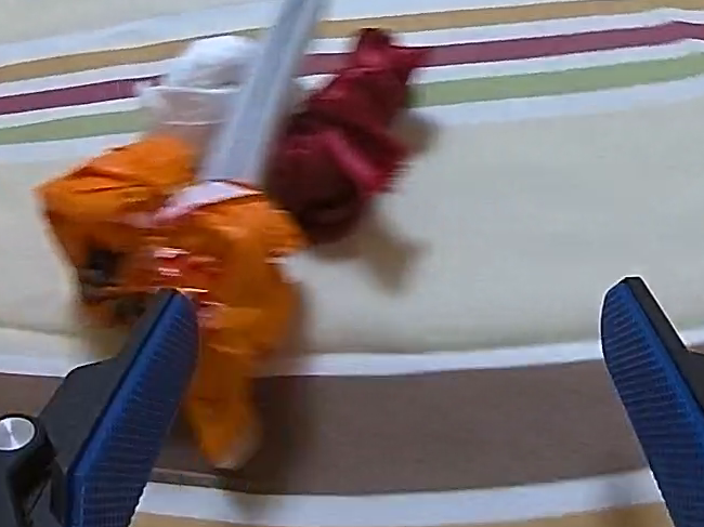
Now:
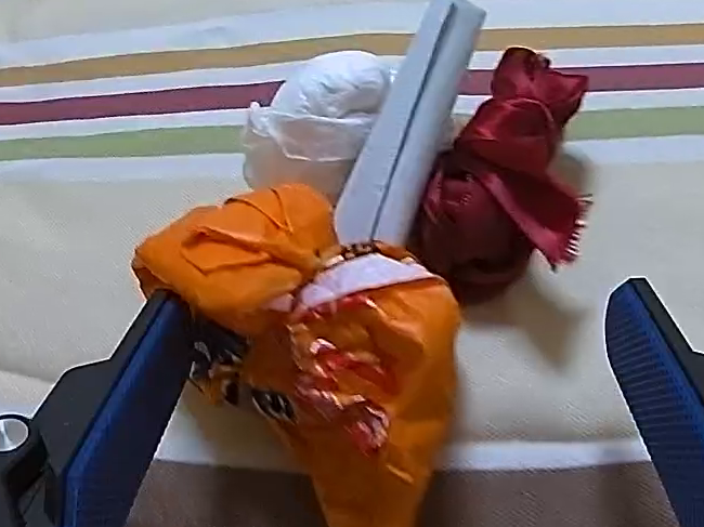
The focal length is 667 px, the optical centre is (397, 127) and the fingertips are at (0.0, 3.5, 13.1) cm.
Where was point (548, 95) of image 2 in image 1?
[391, 66]
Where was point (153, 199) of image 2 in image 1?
[65, 164]
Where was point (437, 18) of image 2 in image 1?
[289, 2]
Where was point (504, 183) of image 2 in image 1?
[342, 136]
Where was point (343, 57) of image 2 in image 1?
[219, 41]
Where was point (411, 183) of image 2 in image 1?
[261, 137]
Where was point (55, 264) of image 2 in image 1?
out of view
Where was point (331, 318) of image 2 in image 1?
[176, 226]
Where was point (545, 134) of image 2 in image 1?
[382, 97]
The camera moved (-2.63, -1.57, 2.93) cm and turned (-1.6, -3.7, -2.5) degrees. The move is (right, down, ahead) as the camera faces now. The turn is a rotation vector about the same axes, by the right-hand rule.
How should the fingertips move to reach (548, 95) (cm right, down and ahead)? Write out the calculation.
Same point in image 1: (391, 66)
Lens distortion: small
With the camera's turn undone = (391, 66) rotated by (1.6, 3.7, 2.5) degrees = (437, 48)
Parallax in x = 437 - 548 = -111 px
Pixels from centre = 437 - 397 = 40 px
Depth = (focal length * move right - pixels from centre * move ahead) / parallax = (667 * (-2.63) - 40 * 2.93) / (-111) = (-1754.21 - 117.2) / (-111) = -1871.41 / (-111) = 16.9 cm
Right of the camera = (x - centre x) * depth / focal length = (548 - 397) * 16.9 / 667 = 3.8 cm
Down from the camera = (y - centre y) * depth / focal length = (95 - 127) * 16.9 / 667 = -0.8 cm
Offset = (right, down, depth) - fingertips = (3.8, -0.8, 16.9) - (0.0, 3.5, 13.1) = (3.8, -4.3, 3.8) cm
Between the fingers? no
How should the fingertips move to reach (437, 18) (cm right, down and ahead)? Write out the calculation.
Same point in image 1: (289, 2)
Lens distortion: small
With the camera's turn undone = (289, 2) rotated by (1.6, 3.7, 2.5) degrees = (338, -20)
Parallax in x = 338 - 437 = -99 px
Pixels from centre = 338 - 397 = -59 px
Depth = (focal length * move right - pixels from centre * move ahead) / parallax = (667 * (-2.63) - (-59) * 2.93) / (-99) = (-1754.21 - (-172.87)) / (-99) = -1581.34 / (-99) = 16.0 cm
Right of the camera = (x - centre x) * depth / focal length = (437 - 397) * 16.0 / 667 = 1.0 cm
Down from the camera = (y - centre y) * depth / focal length = (18 - 127) * 16.0 / 667 = -2.6 cm
Offset = (right, down, depth) - fingertips = (1.0, -2.6, 16.0) - (0.0, 3.5, 13.1) = (1.0, -6.1, 2.9) cm
Between the fingers? no
